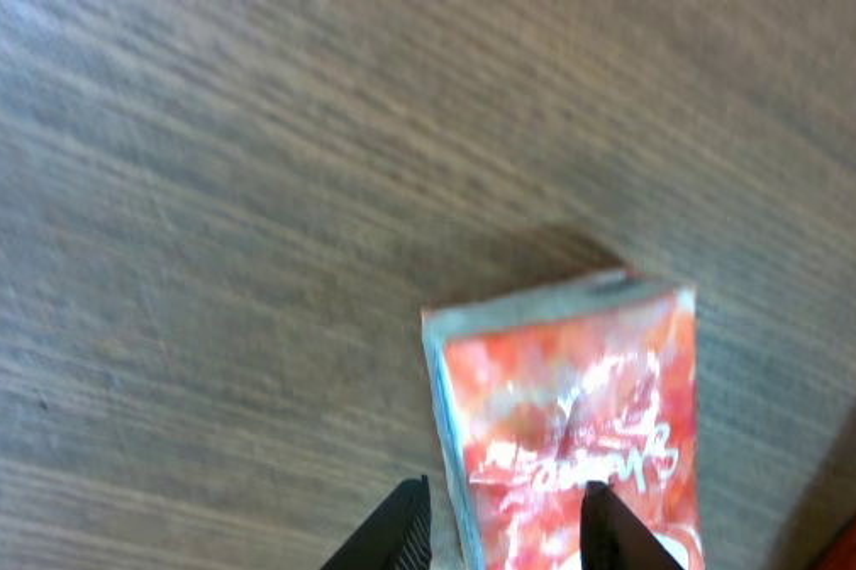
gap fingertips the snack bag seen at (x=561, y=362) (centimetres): 2.7
